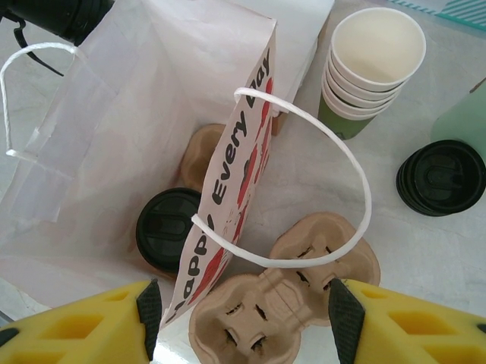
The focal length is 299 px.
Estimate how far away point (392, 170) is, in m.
0.426
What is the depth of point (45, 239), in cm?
21.6
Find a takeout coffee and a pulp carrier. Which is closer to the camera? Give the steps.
Takeout coffee: at (169, 230), depth ~ 30.8 cm
Pulp carrier: at (203, 152), depth ~ 41.5 cm
Comparison: 30.8 < 41.5
Closer: takeout coffee
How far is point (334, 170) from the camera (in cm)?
43.2
